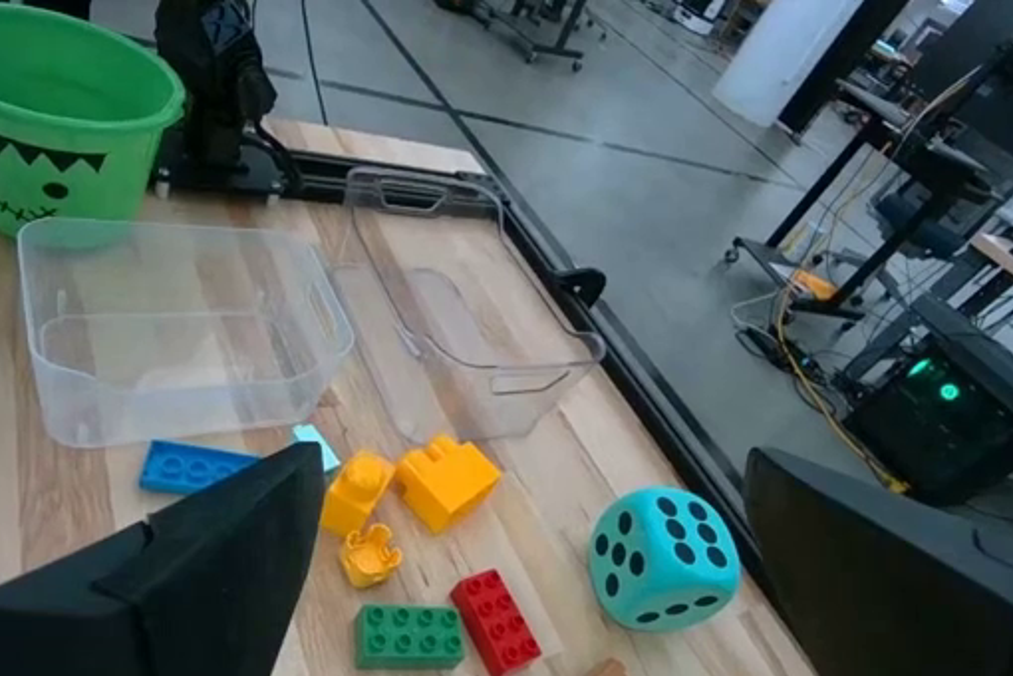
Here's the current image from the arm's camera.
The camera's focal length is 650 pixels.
**Question:** Tell me how wide the cyan die at (x=664, y=565) is. Use inches. Round it.
**Answer:** about 4 in

